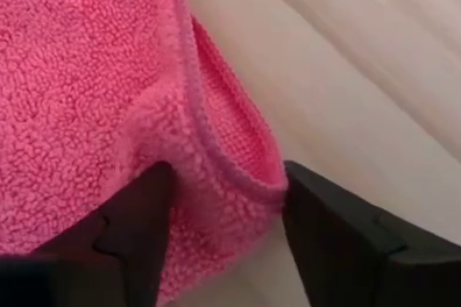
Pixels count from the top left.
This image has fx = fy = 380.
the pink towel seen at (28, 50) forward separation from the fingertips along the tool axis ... 0.036 metres.
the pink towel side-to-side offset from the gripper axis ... 0.070 metres left.
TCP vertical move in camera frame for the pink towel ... Up.
